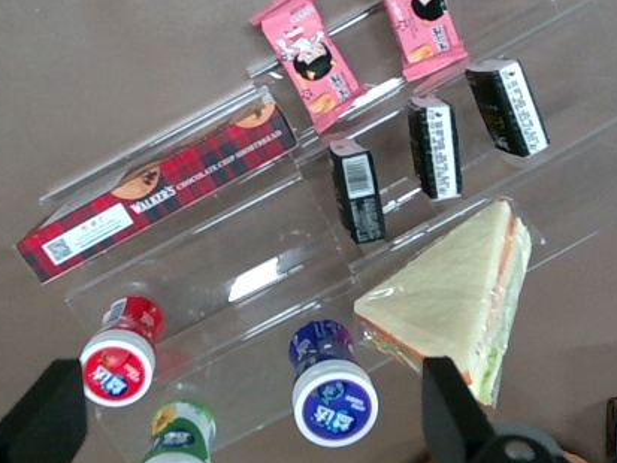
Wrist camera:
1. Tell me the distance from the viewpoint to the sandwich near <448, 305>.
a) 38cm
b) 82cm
a) 38cm
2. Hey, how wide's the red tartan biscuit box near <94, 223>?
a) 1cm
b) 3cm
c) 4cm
c) 4cm
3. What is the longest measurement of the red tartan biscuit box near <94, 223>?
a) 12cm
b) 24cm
b) 24cm
